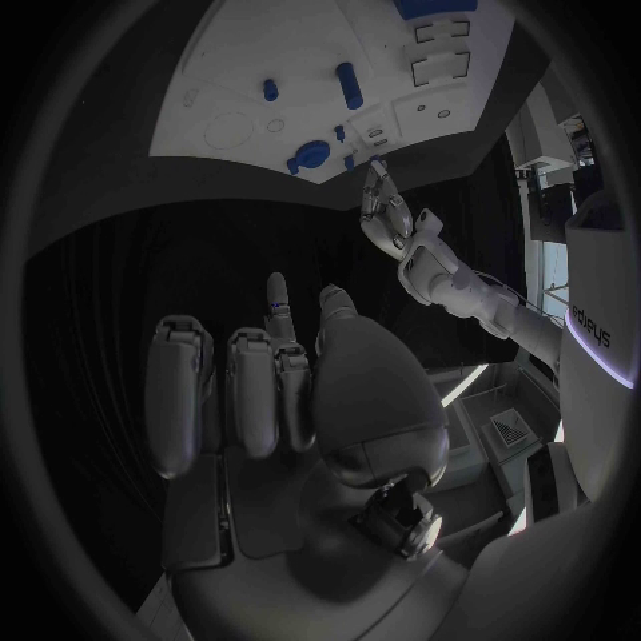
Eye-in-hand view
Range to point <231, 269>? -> 72.0 centimeters
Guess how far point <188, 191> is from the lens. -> 24.2 centimeters
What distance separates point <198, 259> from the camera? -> 63.6 centimeters
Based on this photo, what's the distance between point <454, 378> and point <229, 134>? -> 279.2 centimeters
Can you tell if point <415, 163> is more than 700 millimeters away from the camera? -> No
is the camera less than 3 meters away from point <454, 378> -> Yes
